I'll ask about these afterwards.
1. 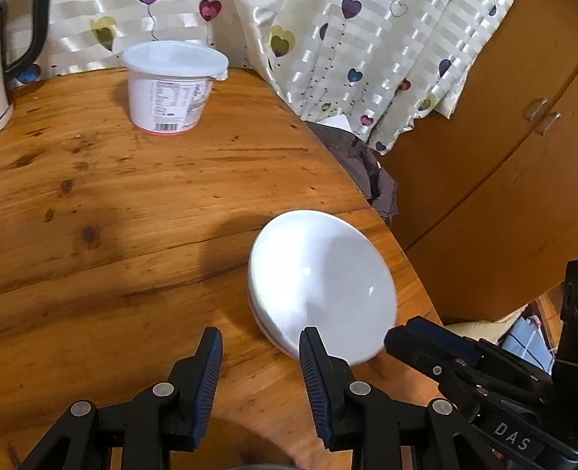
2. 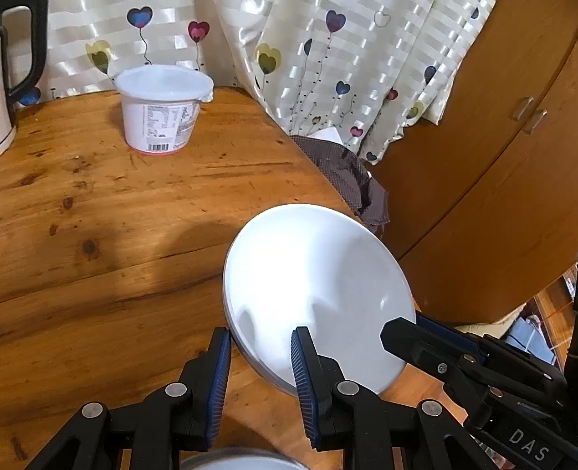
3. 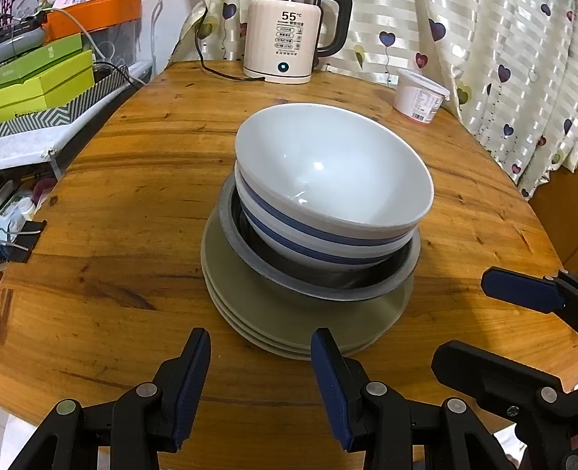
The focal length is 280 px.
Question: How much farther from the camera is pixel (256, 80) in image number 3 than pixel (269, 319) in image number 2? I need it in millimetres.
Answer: 336 mm

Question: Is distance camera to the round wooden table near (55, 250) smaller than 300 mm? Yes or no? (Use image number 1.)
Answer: yes

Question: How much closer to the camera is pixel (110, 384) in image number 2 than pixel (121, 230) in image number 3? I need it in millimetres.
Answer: 62 mm

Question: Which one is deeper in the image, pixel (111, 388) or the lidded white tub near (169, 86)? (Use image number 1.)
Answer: the lidded white tub near (169, 86)

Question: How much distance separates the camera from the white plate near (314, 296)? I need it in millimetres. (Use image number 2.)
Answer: 179 mm

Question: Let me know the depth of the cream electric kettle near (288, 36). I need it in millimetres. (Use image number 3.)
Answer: 426 mm

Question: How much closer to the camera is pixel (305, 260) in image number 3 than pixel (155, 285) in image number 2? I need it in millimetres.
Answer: 75 mm

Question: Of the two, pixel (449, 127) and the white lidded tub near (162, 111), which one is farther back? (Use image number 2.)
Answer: pixel (449, 127)

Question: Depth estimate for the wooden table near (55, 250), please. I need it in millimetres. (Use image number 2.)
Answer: 183 mm

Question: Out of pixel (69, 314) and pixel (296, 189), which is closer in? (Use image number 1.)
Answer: pixel (69, 314)

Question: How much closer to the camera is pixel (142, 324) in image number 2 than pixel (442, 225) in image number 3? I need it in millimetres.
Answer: 101 mm

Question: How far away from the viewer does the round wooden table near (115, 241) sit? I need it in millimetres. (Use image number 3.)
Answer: 199 mm

